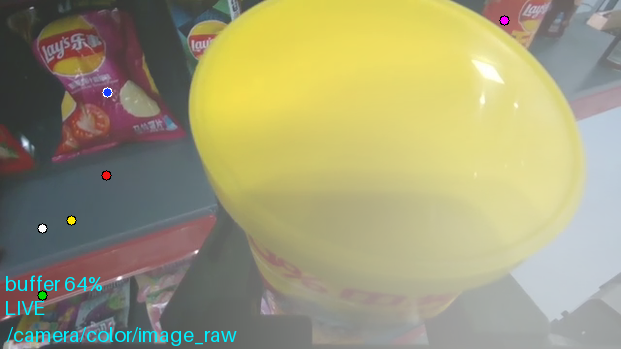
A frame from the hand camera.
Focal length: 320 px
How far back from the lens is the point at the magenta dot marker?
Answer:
15.5 inches
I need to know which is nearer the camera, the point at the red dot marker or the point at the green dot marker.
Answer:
the point at the green dot marker
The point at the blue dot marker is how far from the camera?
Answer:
15.9 inches
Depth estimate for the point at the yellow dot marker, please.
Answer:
13.8 inches
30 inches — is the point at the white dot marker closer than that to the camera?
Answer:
yes
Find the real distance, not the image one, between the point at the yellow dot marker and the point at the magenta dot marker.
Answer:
22.3 inches
